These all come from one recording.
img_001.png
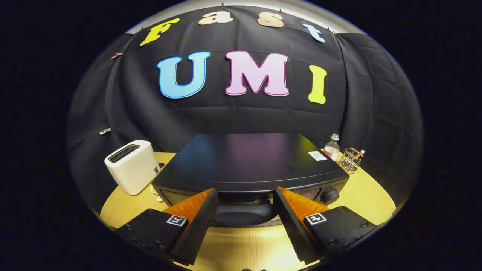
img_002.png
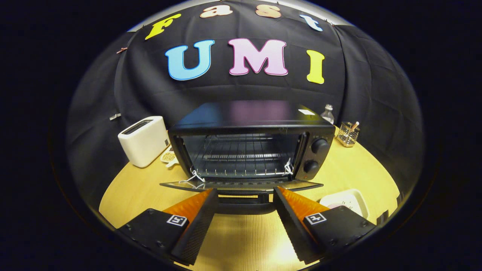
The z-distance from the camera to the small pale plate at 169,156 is 0.407 m.
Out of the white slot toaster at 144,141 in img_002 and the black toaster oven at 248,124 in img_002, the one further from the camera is the white slot toaster.
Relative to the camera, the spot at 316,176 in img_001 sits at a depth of 0.162 m.
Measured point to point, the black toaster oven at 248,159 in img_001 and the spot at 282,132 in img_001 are 0.583 m apart.
